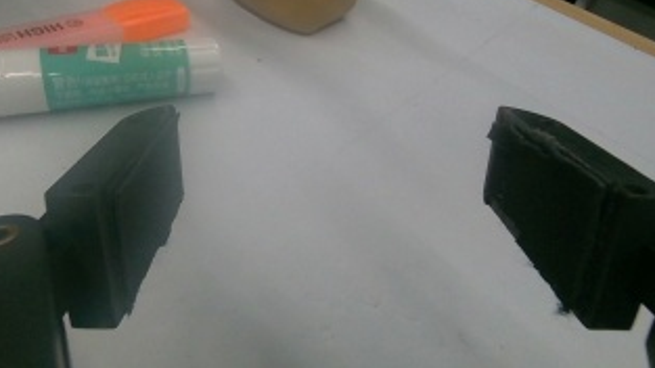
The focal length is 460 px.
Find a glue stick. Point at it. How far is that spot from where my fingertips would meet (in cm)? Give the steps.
Where the fingertips would meet: pixel (334, 156), depth: about 11.2 cm
Glue stick: pixel (26, 80), depth: about 17.0 cm
Ahead = object depth - fingertip depth = 17.0 - 11.2 = 5.8 cm
Right of the fingertips: about -11.1 cm
Down from the fingertips: about -2.4 cm
Straight-line distance = sqrt(ahead^2 + right^2 + down^2) = sqrt(5.8^2 + (-11.1)^2 + (-2.4)^2) = 12.8 cm
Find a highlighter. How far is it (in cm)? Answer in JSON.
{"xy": [143, 17], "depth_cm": 23.0}
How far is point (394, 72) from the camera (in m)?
0.259
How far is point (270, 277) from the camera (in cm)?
15.1
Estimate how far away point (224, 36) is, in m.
0.254
